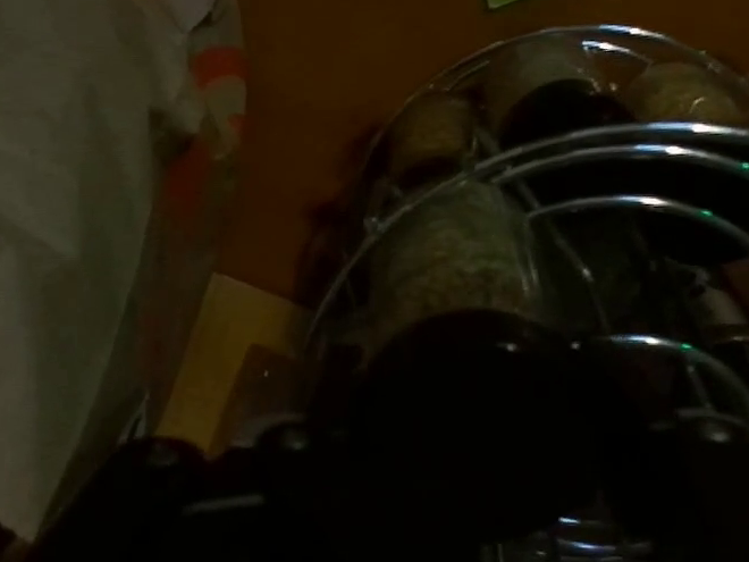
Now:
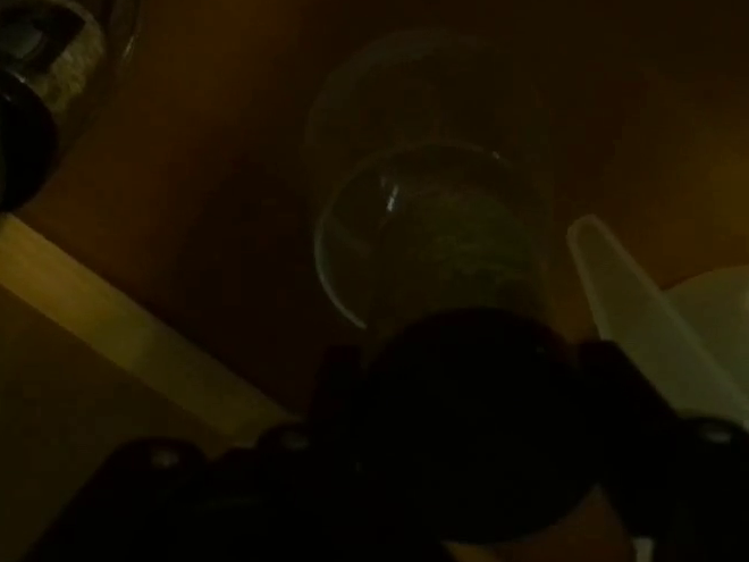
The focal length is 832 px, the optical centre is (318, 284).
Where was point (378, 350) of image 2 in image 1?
moved
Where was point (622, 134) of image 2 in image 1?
out of view
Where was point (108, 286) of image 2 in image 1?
hidden
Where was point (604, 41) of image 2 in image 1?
out of view
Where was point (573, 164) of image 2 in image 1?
out of view
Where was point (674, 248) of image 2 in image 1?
out of view
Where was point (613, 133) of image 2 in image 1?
out of view
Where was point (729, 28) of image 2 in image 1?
out of view
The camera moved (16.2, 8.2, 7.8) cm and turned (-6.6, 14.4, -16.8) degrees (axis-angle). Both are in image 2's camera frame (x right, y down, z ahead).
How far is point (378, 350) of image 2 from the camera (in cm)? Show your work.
Match in image 1: it moved, so can't triangulate
Depth by eye ~ 15.0 cm
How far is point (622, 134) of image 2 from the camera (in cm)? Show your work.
Match in image 1: out of view, so can't triangulate
Depth by eye ~ 33.6 cm
